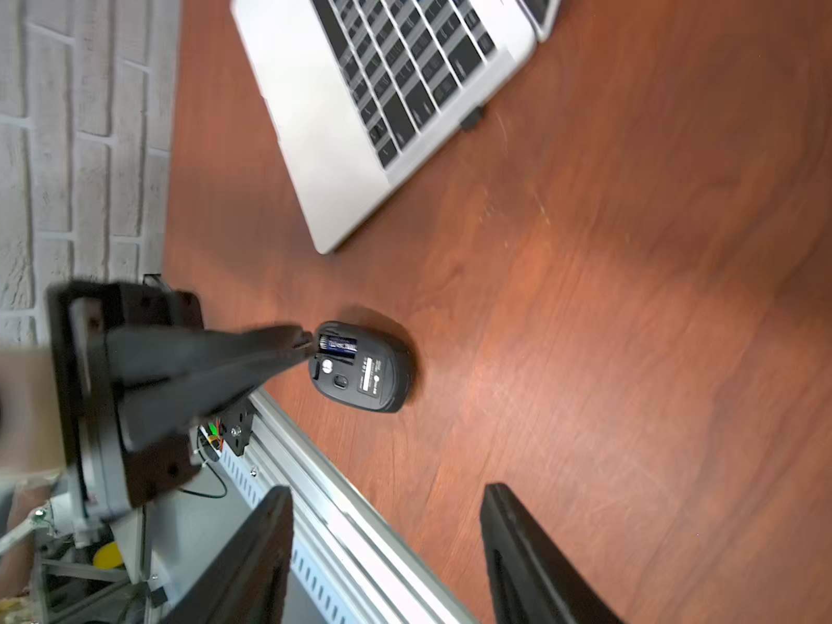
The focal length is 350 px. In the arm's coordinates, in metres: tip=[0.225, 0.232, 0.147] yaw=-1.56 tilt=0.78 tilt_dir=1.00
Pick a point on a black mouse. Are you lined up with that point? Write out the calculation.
Black mouse: at (363, 368)
Going straight down, the gripper lands at: (556, 389)
Error right in the picture ≈ -0.134 m
Error up in the picture ≈ -0.005 m, ignoring height (the point only appears above the landing spot because of the viewpoint)
Picture right, in the arm's axes = (cos(yaw), sin(yaw)) = (cos(-1.56), sin(-1.56)) = (0.011, -1.000)
Picture up, in the arm's axes = (-sin(yaw), cos(yaw)) = (1.000, 0.011)
Move = error right × picture right + error up × picture up = -0.134 × (0.011, -1.000) + (-0.005) × (1.000, 0.011) = (-0.006, 0.134) m
Goal = tip + move = (0.225, 0.232) + (-0.006, 0.134) = (0.219, 0.366) m
Length of the move = √((-0.006)² + 0.134²) = 0.134 m
Lined up (within 0.02 m)? 0.134 ≥ 0.02, so no
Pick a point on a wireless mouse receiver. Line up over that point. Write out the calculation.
Wireless mouse receiver: at (472, 118)
Going straight down, the gripper lands at: (556, 389)
Error right in the picture ≈ -0.054 m
Error up in the picture ≈ 0.156 m
Picture right, in the arm's axes = (cos(yaw), sin(yaw)) = (cos(-1.56), sin(-1.56)) = (0.011, -1.000)
Picture up, in the arm's axes = (-sin(yaw), cos(yaw)) = (1.000, 0.011)
Move = error right × picture right + error up × picture up = -0.054 × (0.011, -1.000) + 0.156 × (1.000, 0.011) = (0.155, 0.056) m
Goal = tip + move = (0.225, 0.232) + (0.155, 0.056) = (0.380, 0.288) m
Length of the move = √(0.155² + 0.056²) = 0.165 m
Lined up already (within 0.02 m)? 0.165 ≥ 0.02, so no
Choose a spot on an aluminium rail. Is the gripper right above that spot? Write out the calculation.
Aluminium rail: at (341, 485)
Going straight down, the gripper lands at: (556, 389)
Error right in the picture ≈ -0.193 m
Error up in the picture ≈ -0.125 m
Picture right, in the arm's axes = (cos(yaw), sin(yaw)) = (cos(-1.56), sin(-1.56)) = (0.011, -1.000)
Picture up, in the arm's axes = (-sin(yaw), cos(yaw)) = (1.000, 0.011)
Move = error right × picture right + error up × picture up = -0.193 × (0.011, -1.000) + (-0.125) × (1.000, 0.011) = (-0.127, 0.192) m
Goal = tip + move = (0.225, 0.232) + (-0.127, 0.192) = (0.098, 0.424) m
Length of the move = √((-0.127)² + 0.192²) = 0.230 m
Lined up (within 0.02 m)? 0.230 ≥ 0.02, so no
